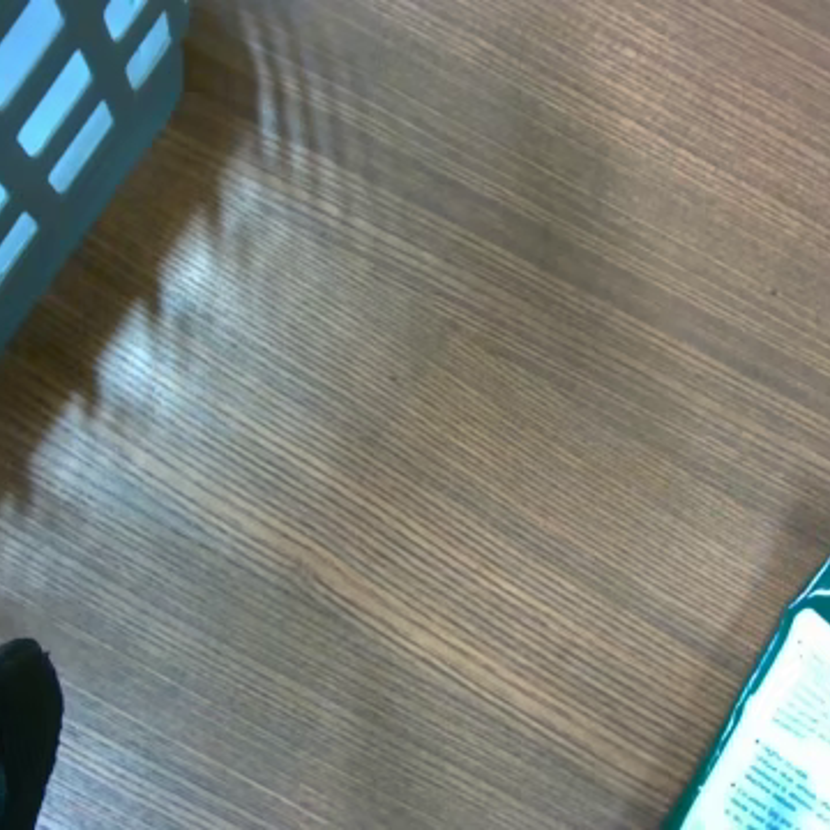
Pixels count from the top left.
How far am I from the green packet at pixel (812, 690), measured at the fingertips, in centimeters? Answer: Approximately 19.3 centimeters
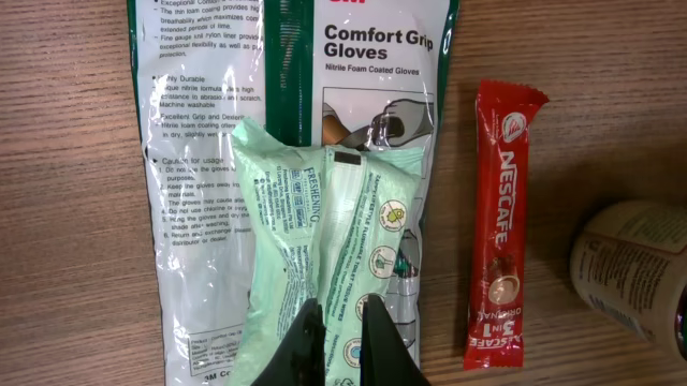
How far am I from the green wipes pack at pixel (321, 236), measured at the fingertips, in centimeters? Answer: Approximately 4.1 centimeters
